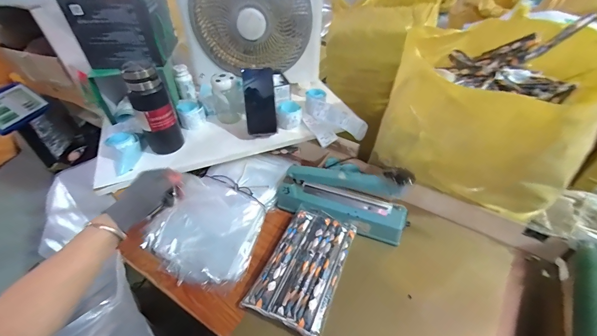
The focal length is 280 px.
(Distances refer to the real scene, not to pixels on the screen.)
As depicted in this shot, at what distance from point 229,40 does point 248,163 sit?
1.211 ft

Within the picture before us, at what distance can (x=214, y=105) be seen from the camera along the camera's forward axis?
2.569 feet

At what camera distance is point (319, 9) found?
76.9 cm

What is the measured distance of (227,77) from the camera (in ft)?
2.341

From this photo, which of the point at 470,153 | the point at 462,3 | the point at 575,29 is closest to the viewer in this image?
the point at 470,153

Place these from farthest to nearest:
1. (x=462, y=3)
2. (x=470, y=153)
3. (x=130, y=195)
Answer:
(x=462, y=3) → (x=470, y=153) → (x=130, y=195)

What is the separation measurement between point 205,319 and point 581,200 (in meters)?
1.045

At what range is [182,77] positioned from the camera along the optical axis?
79.9 centimetres

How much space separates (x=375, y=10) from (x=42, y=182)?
6.158 feet

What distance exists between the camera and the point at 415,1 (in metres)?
1.088

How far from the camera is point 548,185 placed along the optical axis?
1.803ft

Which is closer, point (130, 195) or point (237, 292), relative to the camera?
point (130, 195)

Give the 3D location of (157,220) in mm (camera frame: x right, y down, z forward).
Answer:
(-332, 124, 658)

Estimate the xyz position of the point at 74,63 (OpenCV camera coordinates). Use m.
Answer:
(-0.900, -0.421, 1.115)

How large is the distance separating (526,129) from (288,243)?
1.628 feet

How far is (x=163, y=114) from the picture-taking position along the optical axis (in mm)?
630

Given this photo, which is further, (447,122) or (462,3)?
(462,3)

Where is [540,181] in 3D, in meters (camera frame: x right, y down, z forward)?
(0.469, 0.026, 0.539)

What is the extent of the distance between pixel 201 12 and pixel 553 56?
2.940 ft

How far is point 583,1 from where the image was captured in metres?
1.125

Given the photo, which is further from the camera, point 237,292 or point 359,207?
point 359,207

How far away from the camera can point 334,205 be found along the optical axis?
651 millimetres

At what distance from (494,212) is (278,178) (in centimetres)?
51.3
